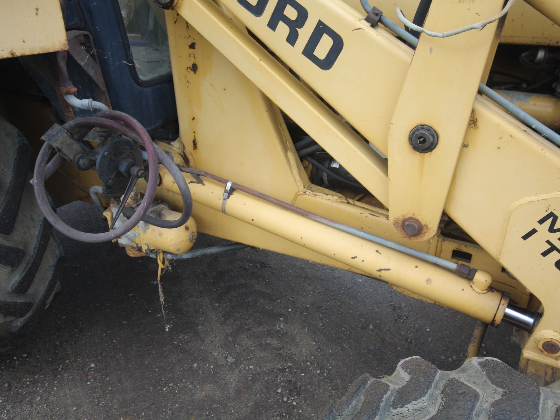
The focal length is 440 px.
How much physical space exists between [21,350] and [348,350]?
1.31 m

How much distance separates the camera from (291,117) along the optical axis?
1139 millimetres

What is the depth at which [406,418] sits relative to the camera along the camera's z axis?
84 cm

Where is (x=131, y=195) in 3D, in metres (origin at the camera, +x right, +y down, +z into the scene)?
(-0.48, -0.05, 1.43)

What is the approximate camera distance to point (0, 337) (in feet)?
4.58

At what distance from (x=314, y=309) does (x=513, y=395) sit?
1259 mm

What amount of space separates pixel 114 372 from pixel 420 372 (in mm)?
1232

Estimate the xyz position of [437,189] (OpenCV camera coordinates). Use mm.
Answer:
(353, -46, 992)

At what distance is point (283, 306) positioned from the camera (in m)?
2.07

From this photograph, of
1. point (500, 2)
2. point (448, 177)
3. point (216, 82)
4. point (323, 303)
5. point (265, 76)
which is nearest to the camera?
point (500, 2)

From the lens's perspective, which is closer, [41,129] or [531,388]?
[531,388]

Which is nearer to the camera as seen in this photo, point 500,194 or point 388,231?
point 500,194

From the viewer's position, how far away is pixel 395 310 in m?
2.08

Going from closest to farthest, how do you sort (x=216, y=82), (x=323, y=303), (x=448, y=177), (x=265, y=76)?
1. (x=448, y=177)
2. (x=265, y=76)
3. (x=216, y=82)
4. (x=323, y=303)

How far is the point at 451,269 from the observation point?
46.6 inches

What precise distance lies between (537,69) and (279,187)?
2.77 ft

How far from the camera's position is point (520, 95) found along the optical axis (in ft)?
4.07

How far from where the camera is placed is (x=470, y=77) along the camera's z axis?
0.87m

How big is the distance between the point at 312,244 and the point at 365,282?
109cm

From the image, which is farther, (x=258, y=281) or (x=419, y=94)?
(x=258, y=281)

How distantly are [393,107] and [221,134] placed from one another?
622 millimetres

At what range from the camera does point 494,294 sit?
1129mm

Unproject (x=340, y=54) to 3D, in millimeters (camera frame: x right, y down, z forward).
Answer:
(137, -352, 1004)
